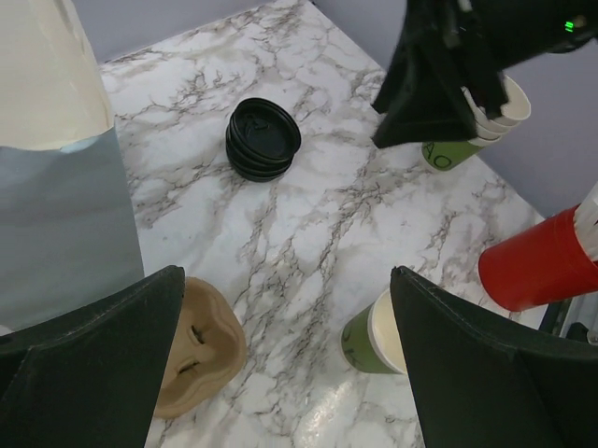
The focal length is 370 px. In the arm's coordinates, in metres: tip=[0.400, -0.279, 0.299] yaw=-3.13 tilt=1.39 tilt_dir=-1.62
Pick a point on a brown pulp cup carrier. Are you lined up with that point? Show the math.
Brown pulp cup carrier: pixel (208, 350)
Where the gripper would land, going straight down: (218, 362)
Offset right in the picture ≈ -0.008 m
Offset up in the picture ≈ 0.013 m
Picture right, in the arm's axes = (cos(yaw), sin(yaw)) = (cos(-3.13), sin(-3.13)) = (-1.000, -0.012)
Picture up, in the arm's axes = (-sin(yaw), cos(yaw)) = (0.012, -1.000)
Move = offset right × picture right + offset up × picture up = -0.008 × (-1.000, -0.012) + 0.013 × (0.012, -1.000) = (0.008, -0.013) m
Goal = tip + move = (0.400, -0.279) + (0.008, -0.013) = (0.408, -0.292) m
Distance to move = √(0.008² + (-0.013)²) = 0.015 m
Lined up (within 0.02 m)? 0.015 < 0.02, so yes
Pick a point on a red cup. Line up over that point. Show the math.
Red cup: pixel (540, 266)
Where the gripper would land, going straight down: (218, 362)
Offset right in the picture ≈ 0.392 m
Offset up in the picture ≈ 0.127 m
Picture right, in the arm's axes = (cos(yaw), sin(yaw)) = (cos(-3.13), sin(-3.13)) = (-1.000, -0.012)
Picture up, in the arm's axes = (-sin(yaw), cos(yaw)) = (0.012, -1.000)
Move = offset right × picture right + offset up × picture up = 0.392 × (-1.000, -0.012) + 0.127 × (0.012, -1.000) = (-0.390, -0.132) m
Goal = tip + move = (0.400, -0.279) + (-0.390, -0.132) = (0.010, -0.411) m
Distance to move = √((-0.390)² + (-0.132)²) = 0.412 m
Lined up to begin with (within 0.02 m)? 0.412 ≥ 0.02, so no
